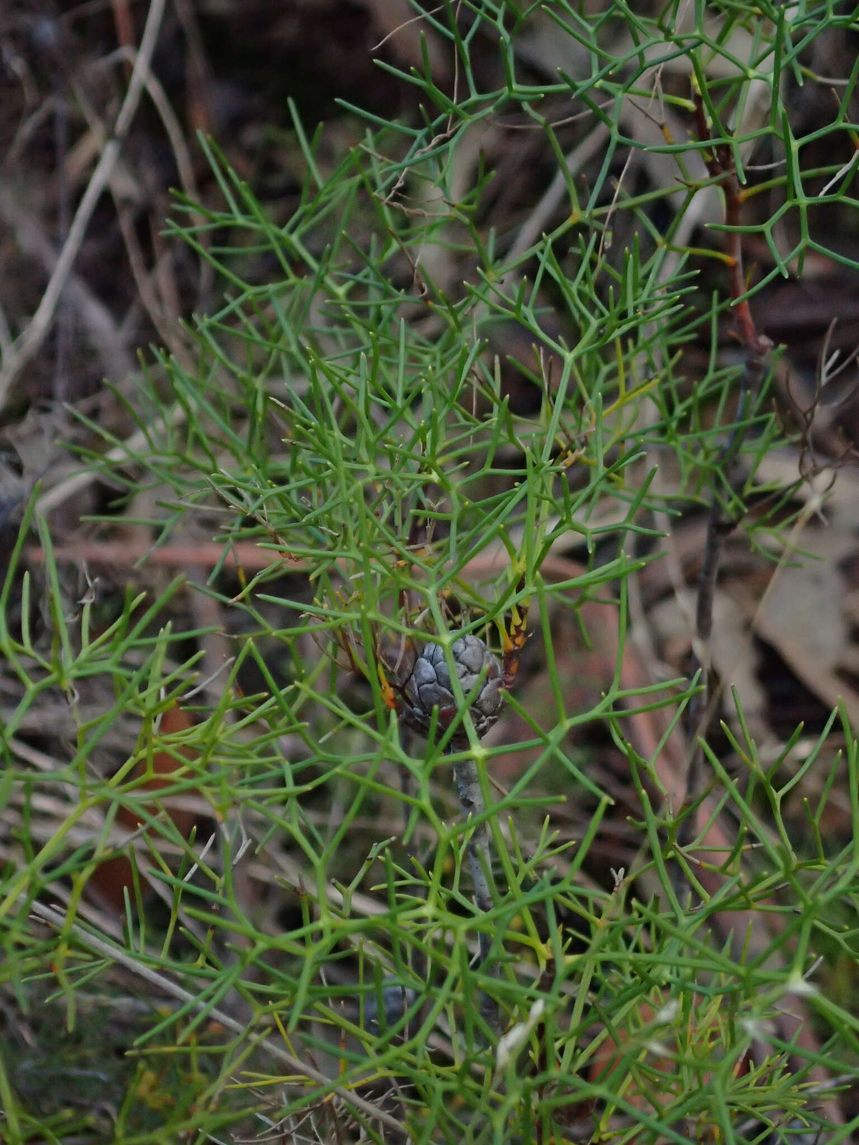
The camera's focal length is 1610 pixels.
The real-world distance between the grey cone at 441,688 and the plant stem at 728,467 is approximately 13.7 centimetres.
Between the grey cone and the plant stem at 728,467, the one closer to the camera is the grey cone.
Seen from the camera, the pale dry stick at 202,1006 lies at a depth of 27.5 centimetres.
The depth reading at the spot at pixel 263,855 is 48.1 centimetres.
